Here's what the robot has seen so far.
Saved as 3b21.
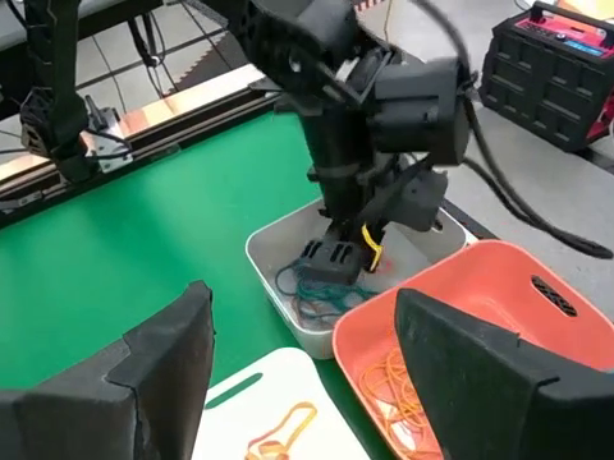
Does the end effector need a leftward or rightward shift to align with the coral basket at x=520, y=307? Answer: right
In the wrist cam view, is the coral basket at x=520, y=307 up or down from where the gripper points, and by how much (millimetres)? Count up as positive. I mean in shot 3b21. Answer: -156
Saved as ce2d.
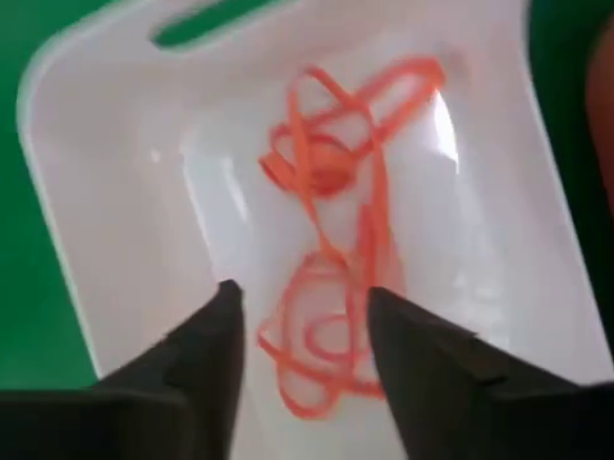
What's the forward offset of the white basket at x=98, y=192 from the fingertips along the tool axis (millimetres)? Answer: 43
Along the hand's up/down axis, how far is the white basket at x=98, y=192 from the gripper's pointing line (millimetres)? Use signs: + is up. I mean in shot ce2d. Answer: +18
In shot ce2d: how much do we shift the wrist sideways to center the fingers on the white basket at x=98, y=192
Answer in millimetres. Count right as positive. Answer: -70
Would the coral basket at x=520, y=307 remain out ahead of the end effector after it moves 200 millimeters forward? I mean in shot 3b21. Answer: Yes
